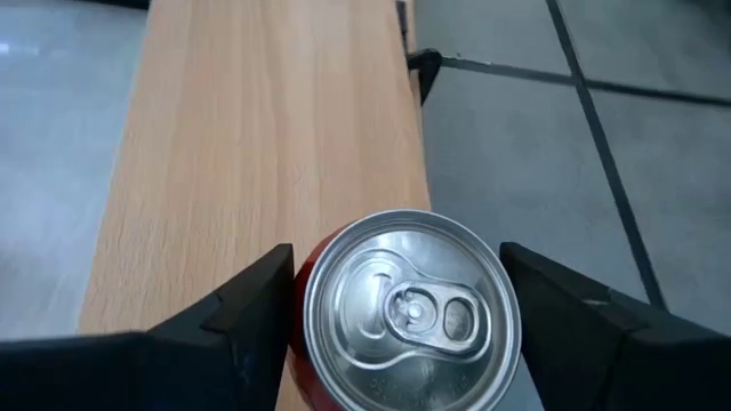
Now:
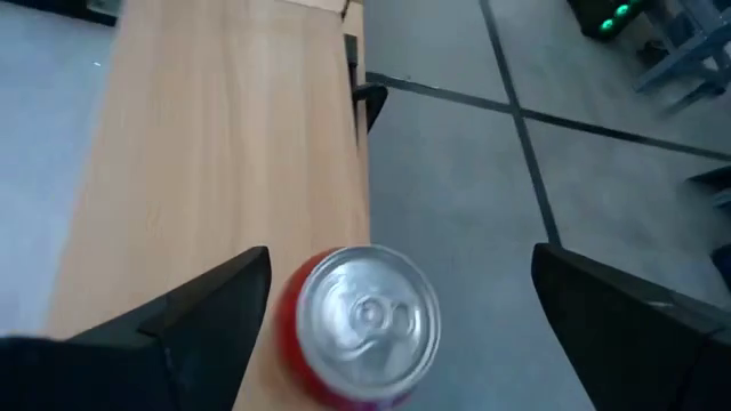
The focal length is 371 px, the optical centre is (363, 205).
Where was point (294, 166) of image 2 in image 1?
[327, 132]
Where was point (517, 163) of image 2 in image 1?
[581, 139]
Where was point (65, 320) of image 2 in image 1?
[79, 303]
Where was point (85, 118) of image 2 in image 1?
[122, 101]
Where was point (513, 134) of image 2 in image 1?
[576, 106]
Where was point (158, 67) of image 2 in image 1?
[179, 33]
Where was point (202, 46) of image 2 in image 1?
[226, 8]
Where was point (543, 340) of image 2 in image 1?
hidden
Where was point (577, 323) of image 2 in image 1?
on the gripper
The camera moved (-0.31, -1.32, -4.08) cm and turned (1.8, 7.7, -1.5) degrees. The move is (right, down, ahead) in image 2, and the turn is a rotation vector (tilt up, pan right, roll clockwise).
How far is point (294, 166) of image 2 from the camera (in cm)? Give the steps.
Same point in image 1: (327, 132)
Lens distortion: small
Without the rotation = (327, 132) rotated by (-1.8, -7.7, 1.5) degrees = (278, 141)
Shift in y = 141 - 166 = -25 px
Pixels from centre = 141 - 205 = -64 px
Depth = (focal length * move down - pixels from centre * move ahead) / shift = (371 * (-1.32) - (-64) * (-4.08)) / (-25) = (-489.72 - 261.12) / (-25) = -750.84 / (-25) = 30.0 cm
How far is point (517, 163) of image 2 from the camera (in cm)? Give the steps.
Same point in image 1: (581, 139)
Lens distortion: small
Without the rotation = (581, 139) rotated by (-1.8, -7.7, 1.5) degrees = (519, 160)
Shift in y = 160 - 163 = -3 px, too small to triangulate
Depth ~ 160.8 cm
